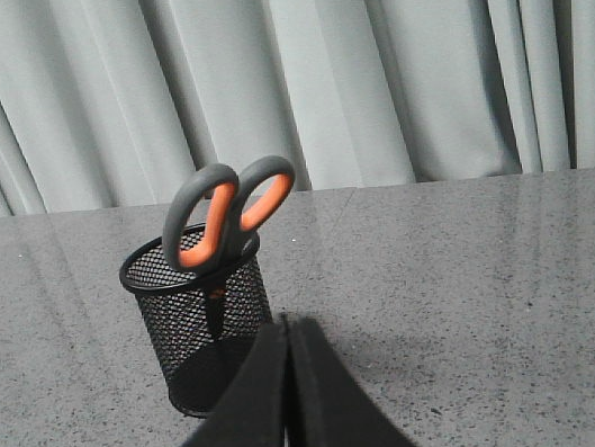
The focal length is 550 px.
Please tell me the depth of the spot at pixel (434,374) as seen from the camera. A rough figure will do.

34 centimeters

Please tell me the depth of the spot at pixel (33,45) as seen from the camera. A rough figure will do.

73 centimeters

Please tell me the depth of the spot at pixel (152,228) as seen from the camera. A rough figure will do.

69 centimeters

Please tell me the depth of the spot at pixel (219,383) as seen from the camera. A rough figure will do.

34 centimeters

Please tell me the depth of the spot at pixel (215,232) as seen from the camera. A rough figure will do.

29 centimeters

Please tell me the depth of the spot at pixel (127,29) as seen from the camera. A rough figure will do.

67 centimeters

